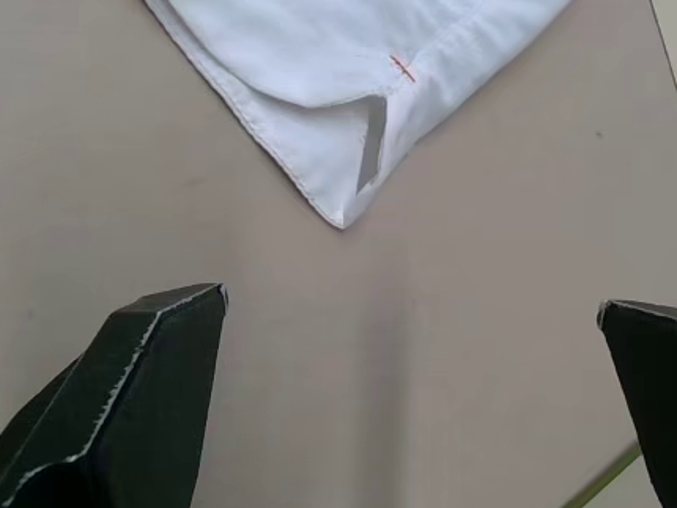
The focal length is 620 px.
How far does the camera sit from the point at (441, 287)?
Approximately 20.2 centimetres

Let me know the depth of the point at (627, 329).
Approximately 9.3 centimetres

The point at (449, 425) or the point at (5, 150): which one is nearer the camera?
The point at (5, 150)

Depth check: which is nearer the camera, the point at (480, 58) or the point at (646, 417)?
The point at (646, 417)

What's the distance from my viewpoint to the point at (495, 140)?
Approximately 23.1 centimetres

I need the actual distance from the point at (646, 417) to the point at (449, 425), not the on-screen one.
Approximately 11.4 centimetres

